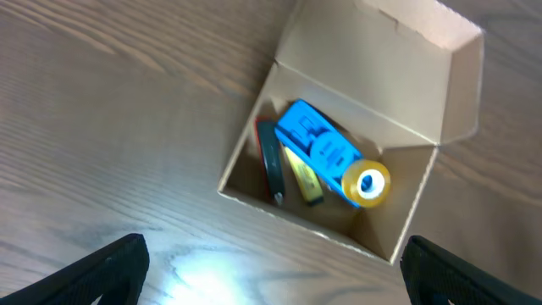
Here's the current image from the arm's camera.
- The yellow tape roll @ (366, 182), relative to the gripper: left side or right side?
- Right
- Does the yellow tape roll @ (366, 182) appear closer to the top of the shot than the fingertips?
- Yes
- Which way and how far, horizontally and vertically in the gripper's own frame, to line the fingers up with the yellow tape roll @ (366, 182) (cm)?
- Right: 10.8 centimetres / down: 9.8 centimetres
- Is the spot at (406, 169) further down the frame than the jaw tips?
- No
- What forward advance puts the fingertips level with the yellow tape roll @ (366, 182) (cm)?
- About 20.0 centimetres
